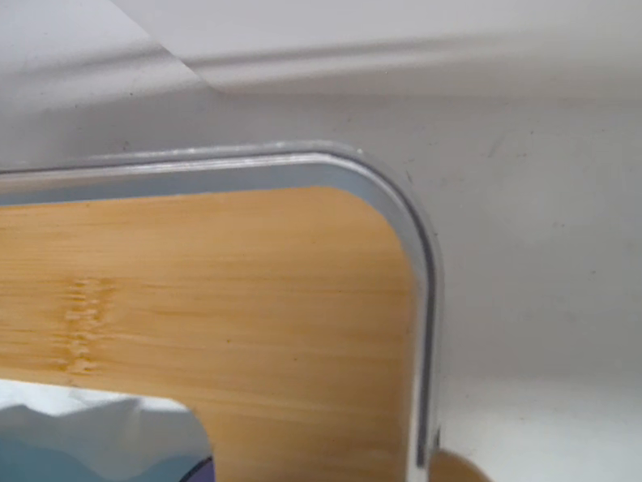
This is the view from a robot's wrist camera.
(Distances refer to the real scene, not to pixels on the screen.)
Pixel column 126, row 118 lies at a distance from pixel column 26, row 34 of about 70 millimeters.
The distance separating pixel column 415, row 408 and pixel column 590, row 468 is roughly 124 millimeters.
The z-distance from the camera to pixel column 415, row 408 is 87 millimeters.
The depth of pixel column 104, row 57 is 247 millimeters.
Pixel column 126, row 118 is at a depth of 240 millimeters.
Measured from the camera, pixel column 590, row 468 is 177 millimeters away.
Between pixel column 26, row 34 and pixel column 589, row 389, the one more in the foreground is pixel column 589, row 389.
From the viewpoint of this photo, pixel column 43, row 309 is 115 millimeters away.
